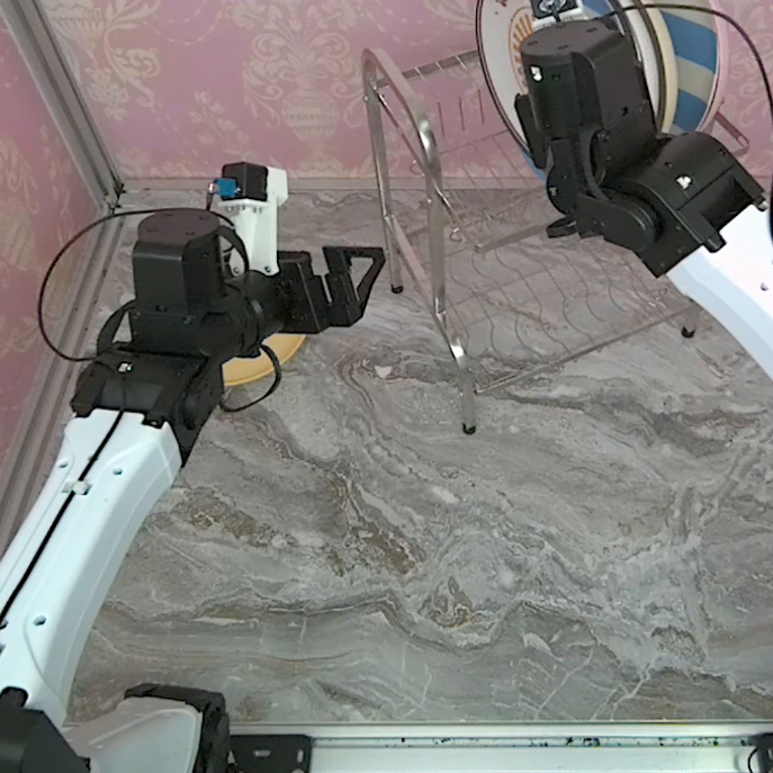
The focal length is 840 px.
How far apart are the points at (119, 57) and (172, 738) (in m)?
0.827
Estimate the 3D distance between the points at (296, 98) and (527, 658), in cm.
75.8
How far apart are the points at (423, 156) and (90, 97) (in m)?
0.656
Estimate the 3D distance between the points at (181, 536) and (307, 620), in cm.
17.1
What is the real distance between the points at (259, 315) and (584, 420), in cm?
46.9
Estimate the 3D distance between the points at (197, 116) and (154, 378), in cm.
71.6
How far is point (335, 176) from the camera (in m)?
1.282
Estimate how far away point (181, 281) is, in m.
0.576
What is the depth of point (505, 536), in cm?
90.0
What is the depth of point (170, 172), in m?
1.272
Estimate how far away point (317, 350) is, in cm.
105.7
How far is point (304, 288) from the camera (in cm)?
67.9
